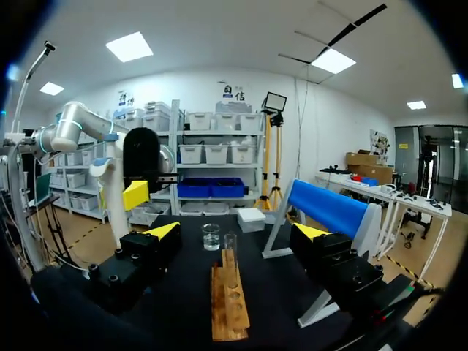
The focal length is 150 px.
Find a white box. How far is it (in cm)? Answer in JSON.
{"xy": [216, 153], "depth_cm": 181.5}
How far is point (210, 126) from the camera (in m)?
2.012
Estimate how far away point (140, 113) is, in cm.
174.0
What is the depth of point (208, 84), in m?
2.278
